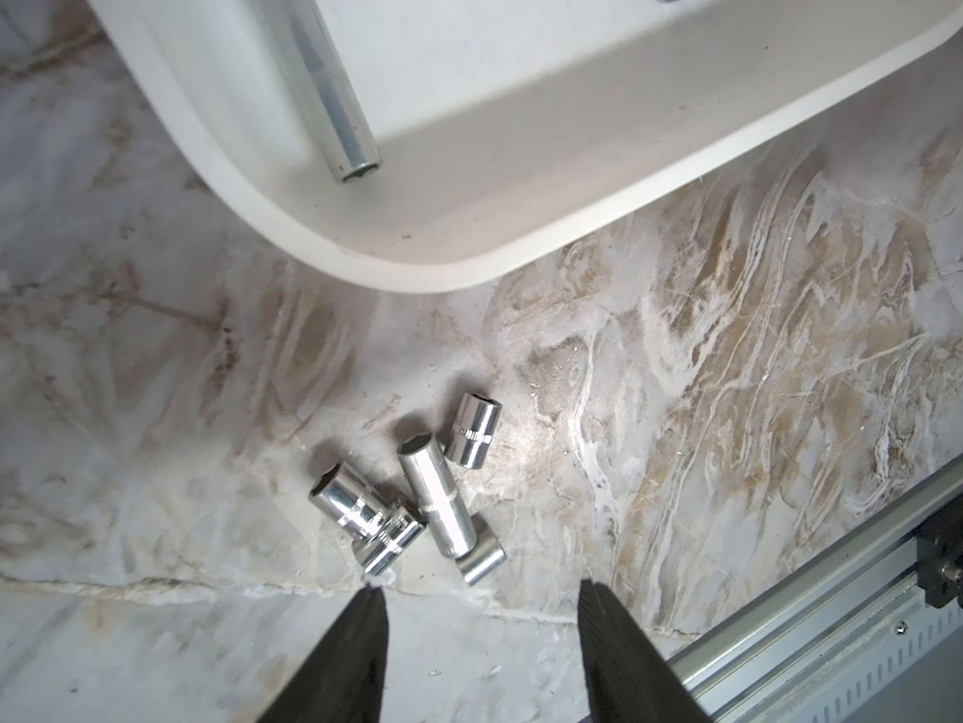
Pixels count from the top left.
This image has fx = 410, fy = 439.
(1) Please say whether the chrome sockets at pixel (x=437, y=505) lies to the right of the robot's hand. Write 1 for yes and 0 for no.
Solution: 0
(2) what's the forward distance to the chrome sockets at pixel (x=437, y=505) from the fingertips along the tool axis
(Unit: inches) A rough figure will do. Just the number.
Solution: 2
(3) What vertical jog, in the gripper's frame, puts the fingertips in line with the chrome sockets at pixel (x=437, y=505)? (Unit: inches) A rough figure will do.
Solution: 1 down
